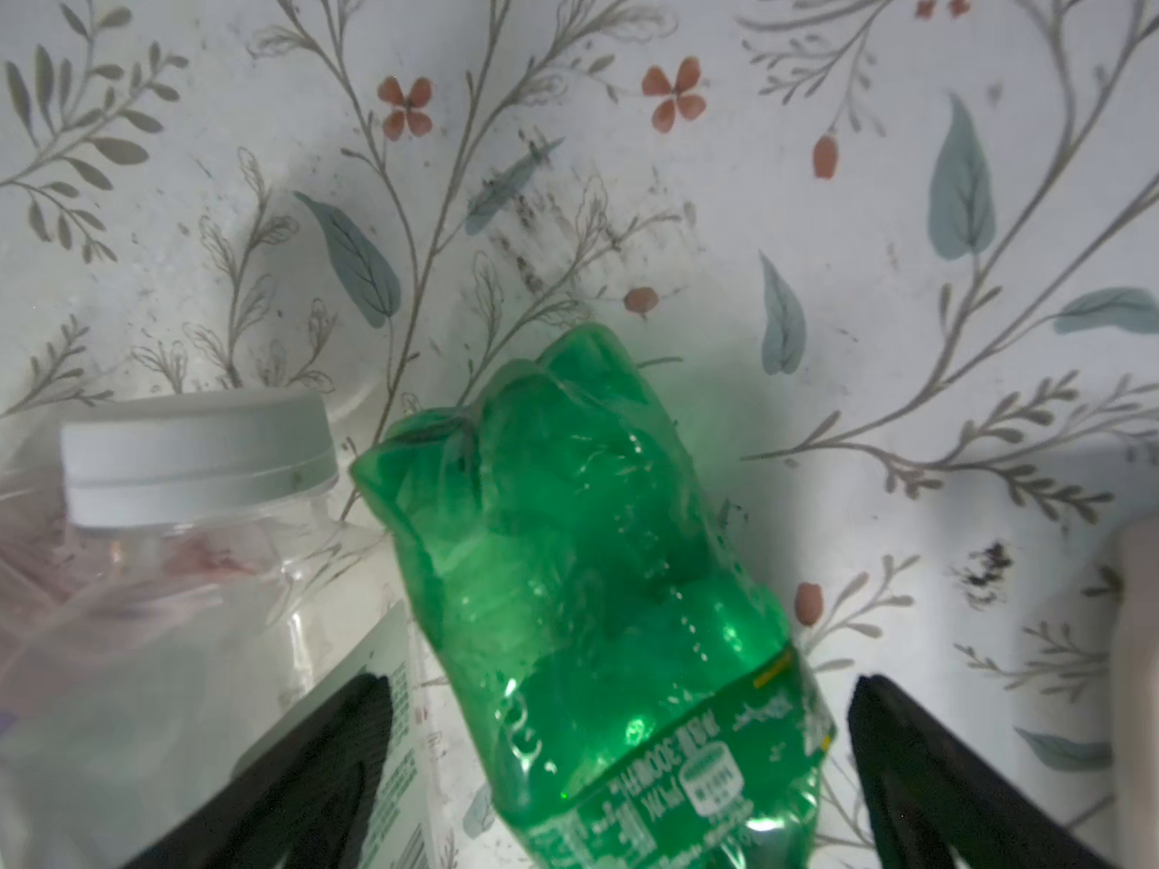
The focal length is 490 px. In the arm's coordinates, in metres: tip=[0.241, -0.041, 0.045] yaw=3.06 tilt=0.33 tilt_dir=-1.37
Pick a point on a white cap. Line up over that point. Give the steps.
White cap: pixel (176, 460)
Going straight down, the gripper lands at: (630, 603)
Offset right in the picture ≈ -0.074 m
Offset up in the picture ≈ 0.046 m
Picture right, in the arm's axes = (cos(yaw), sin(yaw)) = (cos(3.06), sin(3.06)) = (-0.997, 0.082)
Picture up, in the arm's axes = (-sin(yaw), cos(yaw)) = (-0.082, -0.997)
Move = offset right × picture right + offset up × picture up = -0.074 × (-0.997, 0.082) + 0.046 × (-0.082, -0.997) = (0.070, -0.052) m
Goal = tip + move = (0.241, -0.041) + (0.070, -0.052) = (0.311, -0.093) m
Distance to move = √(0.070² + (-0.052)²) = 0.087 m
Already lined up (within 0.02 m)? 0.087 ≥ 0.02, so no
